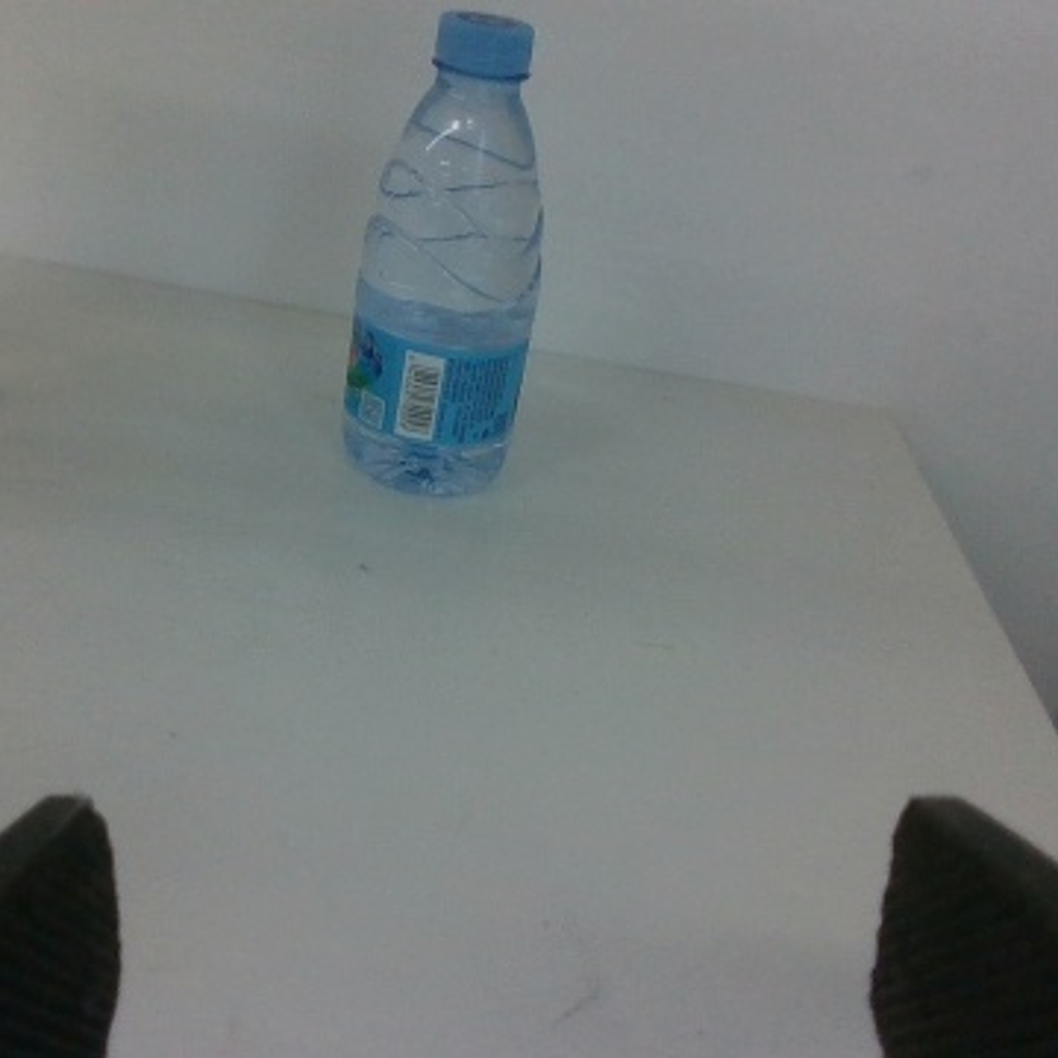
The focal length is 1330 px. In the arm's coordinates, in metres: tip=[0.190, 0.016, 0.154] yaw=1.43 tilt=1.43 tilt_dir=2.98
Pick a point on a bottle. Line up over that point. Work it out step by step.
Bottle: pixel (454, 230)
Going straight down, the gripper lands: below the image
Error right in the image ≈ 0.003 m
Error up in the image ≈ 0.350 m
Image right, in the arm's axes = (cos(yaw), sin(yaw)) = (cos(1.43), sin(1.43)) = (0.140, 0.990)
Image up, in the arm's axes = (-sin(yaw), cos(yaw)) = (-0.990, 0.140)
Move = error right × image right + error up × image up = 0.003 × (0.140, 0.990) + 0.350 × (-0.990, 0.140) = (-0.346, 0.052) m
New position = tip + move = (0.190, 0.016) + (-0.346, 0.052) = (-0.156, 0.068) m
Distance to move = √((-0.346)² + 0.052²) = 0.350 m
Lined up before the move (within 0.02 m)? 0.350 ≥ 0.02, so no
